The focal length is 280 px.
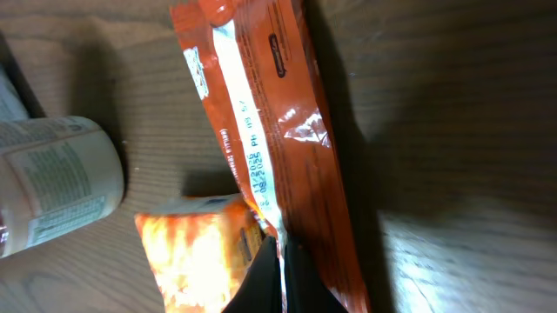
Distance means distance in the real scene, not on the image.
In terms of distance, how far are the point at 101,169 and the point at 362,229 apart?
0.138 metres

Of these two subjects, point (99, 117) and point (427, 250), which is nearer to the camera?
point (427, 250)

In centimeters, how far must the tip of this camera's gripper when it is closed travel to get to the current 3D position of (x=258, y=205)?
1.9

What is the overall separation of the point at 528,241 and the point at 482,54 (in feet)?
0.182

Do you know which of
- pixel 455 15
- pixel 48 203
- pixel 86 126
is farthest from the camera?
pixel 86 126

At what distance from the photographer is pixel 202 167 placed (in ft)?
0.451

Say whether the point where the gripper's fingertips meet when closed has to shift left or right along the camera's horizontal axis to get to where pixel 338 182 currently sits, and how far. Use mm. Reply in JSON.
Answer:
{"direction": "right", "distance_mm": 20}

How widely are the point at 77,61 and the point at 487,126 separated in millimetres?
208

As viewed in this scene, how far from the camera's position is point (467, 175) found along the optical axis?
0.279ft

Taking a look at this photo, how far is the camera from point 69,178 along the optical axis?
0.140 metres

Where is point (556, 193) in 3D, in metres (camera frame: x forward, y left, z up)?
(0.076, -0.076, -0.010)

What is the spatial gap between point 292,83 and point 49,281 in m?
0.318

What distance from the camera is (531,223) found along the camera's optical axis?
80 mm

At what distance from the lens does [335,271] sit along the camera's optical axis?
0.094m

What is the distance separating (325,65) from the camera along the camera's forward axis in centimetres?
9.9

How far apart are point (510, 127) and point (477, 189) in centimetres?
2.0

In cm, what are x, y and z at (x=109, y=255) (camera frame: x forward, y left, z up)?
(20.1, 12.0, -7.2)

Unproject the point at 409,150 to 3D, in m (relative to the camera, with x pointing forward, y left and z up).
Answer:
(0.092, -0.044, 0.001)

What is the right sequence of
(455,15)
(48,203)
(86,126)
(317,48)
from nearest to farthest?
1. (455,15)
2. (317,48)
3. (48,203)
4. (86,126)

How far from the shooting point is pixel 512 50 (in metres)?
0.074

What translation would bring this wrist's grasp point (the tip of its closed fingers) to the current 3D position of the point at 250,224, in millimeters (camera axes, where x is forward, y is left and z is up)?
(12, 10, 9)

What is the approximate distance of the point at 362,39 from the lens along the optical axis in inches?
3.59

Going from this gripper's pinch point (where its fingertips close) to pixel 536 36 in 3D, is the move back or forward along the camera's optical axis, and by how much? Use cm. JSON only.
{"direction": "back", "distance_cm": 2.3}

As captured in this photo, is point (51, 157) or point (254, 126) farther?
point (51, 157)

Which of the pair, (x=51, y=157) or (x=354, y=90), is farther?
(x=51, y=157)

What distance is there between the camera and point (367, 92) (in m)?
0.094

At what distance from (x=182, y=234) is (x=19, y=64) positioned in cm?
20.6
